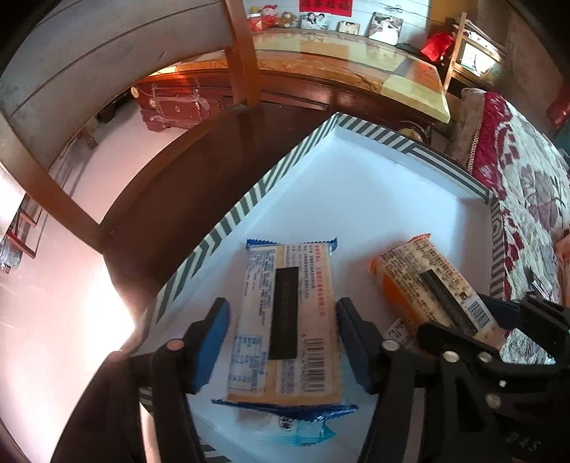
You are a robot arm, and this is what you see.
### Could you estimate how much farther the surface at (x=459, y=149) is from the camera than the surface at (x=206, y=355)? Use cm.
24.7 cm.

### Which one is closer up, the surface at (x=409, y=81) or the surface at (x=224, y=370)?
The surface at (x=224, y=370).

### What is the depth value of the surface at (x=424, y=155)? Use cm.
19.2 cm.

